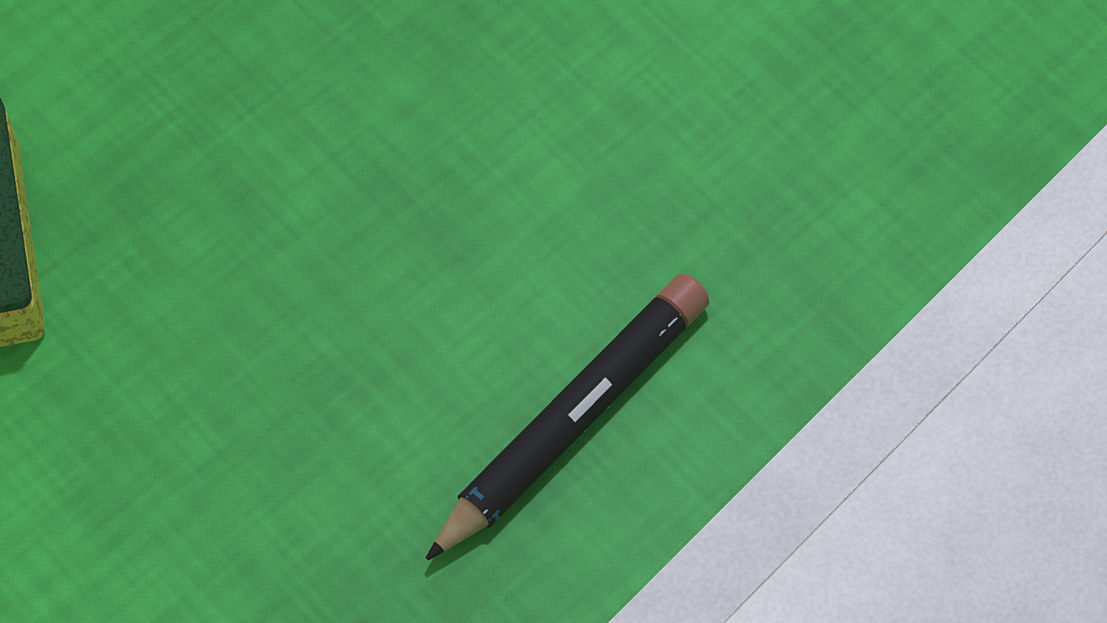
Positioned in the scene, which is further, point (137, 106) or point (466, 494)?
point (137, 106)

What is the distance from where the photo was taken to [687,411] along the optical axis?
70.9 centimetres

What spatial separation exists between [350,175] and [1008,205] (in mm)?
188

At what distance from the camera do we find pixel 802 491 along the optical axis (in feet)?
1.213

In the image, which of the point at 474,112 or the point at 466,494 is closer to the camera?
the point at 466,494

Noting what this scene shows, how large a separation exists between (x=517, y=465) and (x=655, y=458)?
0.130 ft

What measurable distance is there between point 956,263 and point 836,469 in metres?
0.366

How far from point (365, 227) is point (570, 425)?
0.089m

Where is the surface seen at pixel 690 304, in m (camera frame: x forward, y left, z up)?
(0.711, -0.038, 0.002)

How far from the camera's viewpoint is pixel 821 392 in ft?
2.333

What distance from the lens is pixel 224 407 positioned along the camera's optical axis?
0.710 meters

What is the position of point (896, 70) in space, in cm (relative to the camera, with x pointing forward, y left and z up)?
(75.6, -10.0, 7.1)

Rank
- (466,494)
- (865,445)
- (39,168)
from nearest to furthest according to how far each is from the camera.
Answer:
(865,445) → (466,494) → (39,168)

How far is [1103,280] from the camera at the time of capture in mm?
385

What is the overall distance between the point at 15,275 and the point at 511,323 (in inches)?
5.37

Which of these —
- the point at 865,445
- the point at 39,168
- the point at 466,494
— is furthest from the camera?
the point at 39,168

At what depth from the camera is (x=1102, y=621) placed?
14.24 inches

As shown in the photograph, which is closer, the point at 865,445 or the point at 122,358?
the point at 865,445

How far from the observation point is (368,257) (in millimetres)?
730

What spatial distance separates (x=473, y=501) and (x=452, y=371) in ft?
0.150

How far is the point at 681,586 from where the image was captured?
36.4cm

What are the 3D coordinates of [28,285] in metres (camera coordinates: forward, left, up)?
(0.697, 0.142, 0.007)

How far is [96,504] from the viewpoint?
0.698m
